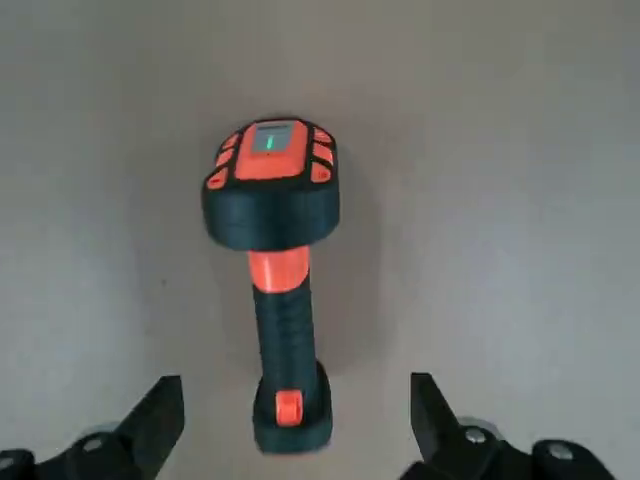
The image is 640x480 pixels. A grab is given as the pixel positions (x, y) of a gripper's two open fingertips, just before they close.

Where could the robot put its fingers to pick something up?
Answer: [[194, 204], [351, 173]]

